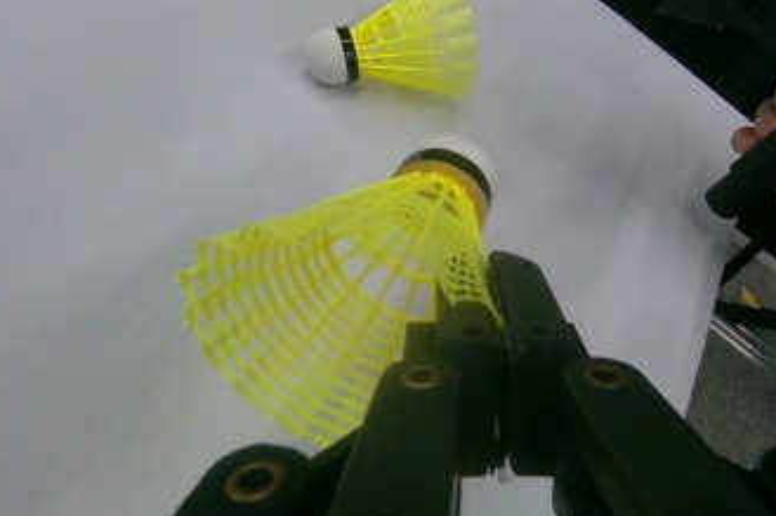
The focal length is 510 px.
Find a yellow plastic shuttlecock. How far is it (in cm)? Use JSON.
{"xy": [406, 45], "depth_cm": 25.5}
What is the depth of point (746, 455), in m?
1.182
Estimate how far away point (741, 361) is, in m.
1.329
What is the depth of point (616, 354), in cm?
25.6
